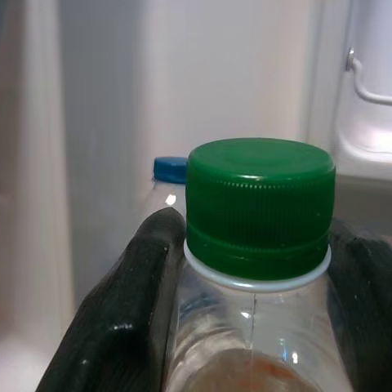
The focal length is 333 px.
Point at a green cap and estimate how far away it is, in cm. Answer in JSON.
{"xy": [259, 204], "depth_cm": 6.0}
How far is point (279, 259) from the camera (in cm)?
6.4
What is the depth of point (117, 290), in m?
0.061
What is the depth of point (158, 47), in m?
0.232
